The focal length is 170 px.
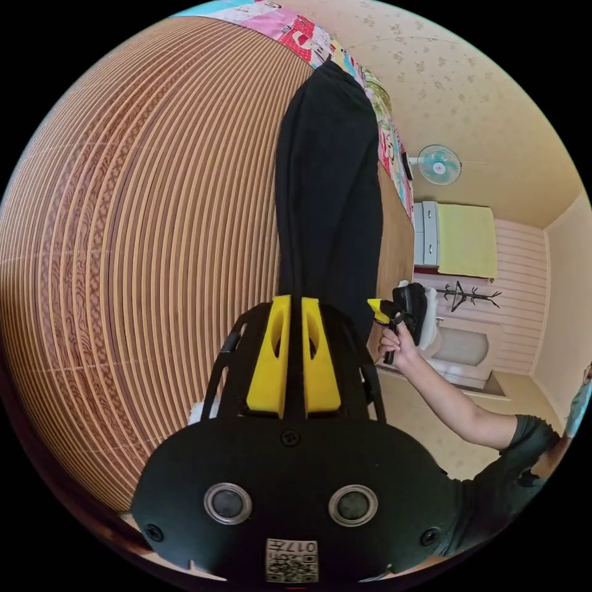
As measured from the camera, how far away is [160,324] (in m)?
0.113

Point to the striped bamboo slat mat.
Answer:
(142, 234)

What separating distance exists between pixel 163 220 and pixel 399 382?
2.132m

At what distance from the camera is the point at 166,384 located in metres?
0.117

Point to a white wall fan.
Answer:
(438,164)

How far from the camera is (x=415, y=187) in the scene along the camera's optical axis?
1.384 metres

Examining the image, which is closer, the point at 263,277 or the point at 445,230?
the point at 263,277

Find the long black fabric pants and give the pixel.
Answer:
(327,185)

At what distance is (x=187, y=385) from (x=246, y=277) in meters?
0.120

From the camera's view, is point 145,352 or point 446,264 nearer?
point 145,352

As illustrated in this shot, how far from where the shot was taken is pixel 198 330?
0.138 meters

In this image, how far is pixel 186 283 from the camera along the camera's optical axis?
126mm

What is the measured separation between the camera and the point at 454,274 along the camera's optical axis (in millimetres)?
1538

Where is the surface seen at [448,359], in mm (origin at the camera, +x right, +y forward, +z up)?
(2184, 1891, -841)

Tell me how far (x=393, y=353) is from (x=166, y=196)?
49.3 cm

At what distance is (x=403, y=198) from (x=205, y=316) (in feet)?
3.567

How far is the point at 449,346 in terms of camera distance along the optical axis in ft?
6.121

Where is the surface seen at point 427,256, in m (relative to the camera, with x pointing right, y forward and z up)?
(1.459, 1.607, 0.514)

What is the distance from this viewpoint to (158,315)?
0.362 ft

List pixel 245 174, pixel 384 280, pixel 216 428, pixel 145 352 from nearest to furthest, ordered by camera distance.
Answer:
1. pixel 216 428
2. pixel 145 352
3. pixel 245 174
4. pixel 384 280
